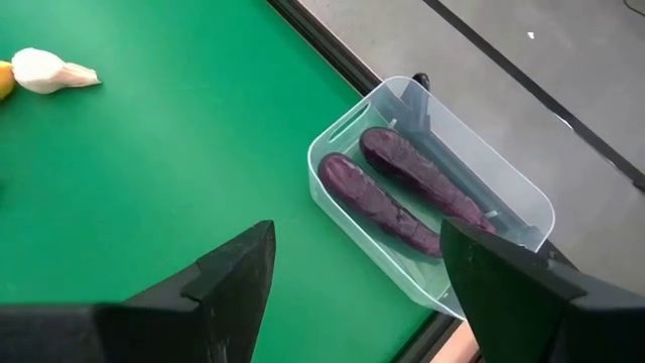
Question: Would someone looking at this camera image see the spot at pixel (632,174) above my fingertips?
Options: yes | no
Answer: yes

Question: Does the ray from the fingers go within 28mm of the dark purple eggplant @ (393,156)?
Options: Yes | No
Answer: No

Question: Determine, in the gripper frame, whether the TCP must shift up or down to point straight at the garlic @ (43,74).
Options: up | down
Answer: up

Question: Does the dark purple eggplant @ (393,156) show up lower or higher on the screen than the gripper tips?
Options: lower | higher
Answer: higher

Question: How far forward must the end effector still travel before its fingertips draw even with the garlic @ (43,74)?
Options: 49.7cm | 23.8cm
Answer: 23.8cm

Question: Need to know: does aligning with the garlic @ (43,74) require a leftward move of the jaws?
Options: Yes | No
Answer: Yes

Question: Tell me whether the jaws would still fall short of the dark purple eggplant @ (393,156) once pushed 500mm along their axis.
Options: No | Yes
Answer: No

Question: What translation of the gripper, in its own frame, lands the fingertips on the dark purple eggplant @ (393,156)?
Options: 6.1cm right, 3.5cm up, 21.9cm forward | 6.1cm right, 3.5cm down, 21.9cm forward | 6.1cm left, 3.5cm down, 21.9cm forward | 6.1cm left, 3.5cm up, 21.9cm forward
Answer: 6.1cm right, 3.5cm down, 21.9cm forward

